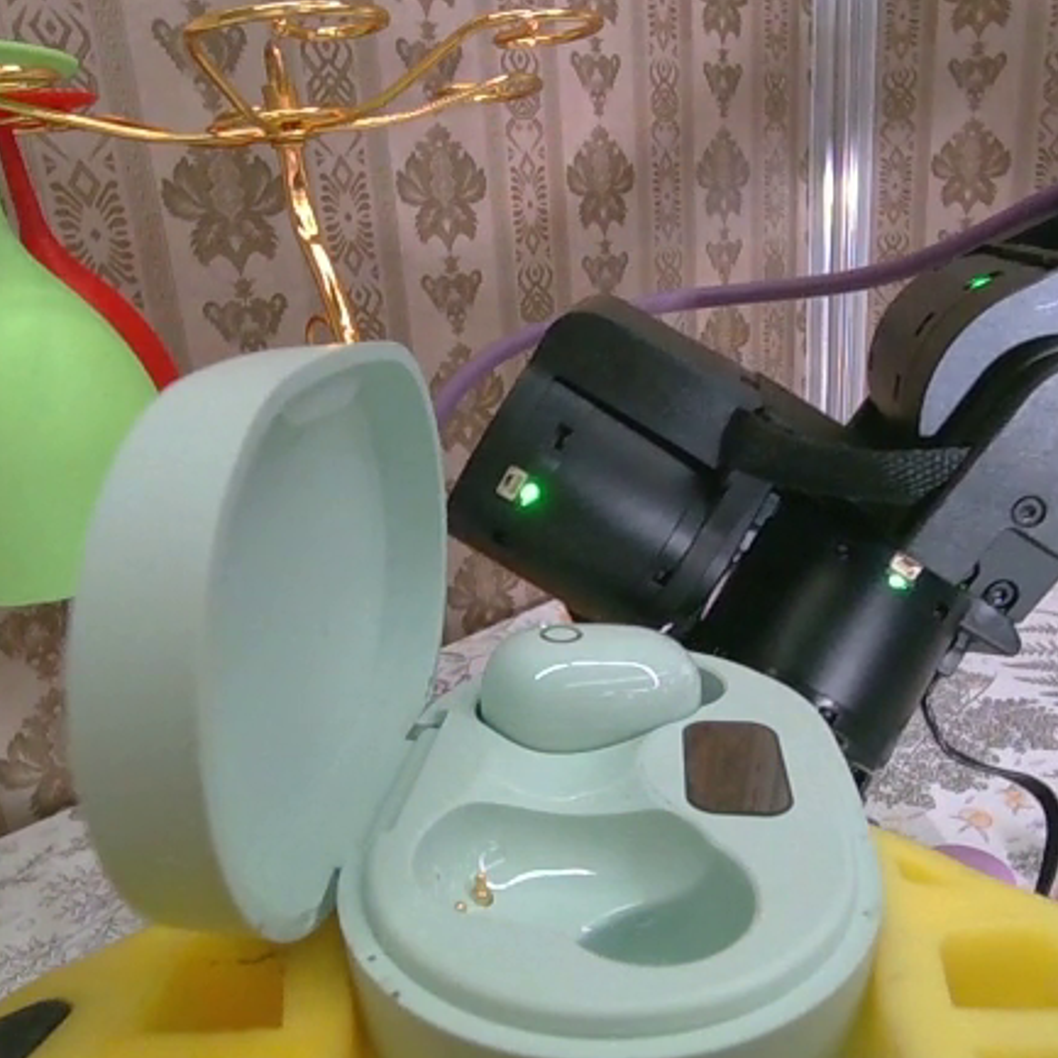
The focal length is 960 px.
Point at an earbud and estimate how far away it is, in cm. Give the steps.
Pixel: (563, 690)
Endpoints: (480, 689), (700, 689)
Size in the image = 700 − 480 = 220 px
Real size ≈ 2.1 cm
Distance = focal length × real size ÷ size in the image = 960 × 2.1 ÷ 220 = 9.2 cm
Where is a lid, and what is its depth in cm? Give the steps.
Pixel: (255, 641)
Endpoints: (210, 929), (298, 349)
Size in the image = √((298 − 210)² + (929 − 349)²) = 587 px
Real size ≈ 3.7 cm
Distance = focal length × real size ÷ size in the image = 960 × 3.7 ÷ 587 = 6.1 cm
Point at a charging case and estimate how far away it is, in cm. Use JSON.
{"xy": [624, 929], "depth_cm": 6.7}
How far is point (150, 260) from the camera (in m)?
0.48
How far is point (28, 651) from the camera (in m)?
0.48
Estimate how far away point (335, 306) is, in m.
0.37
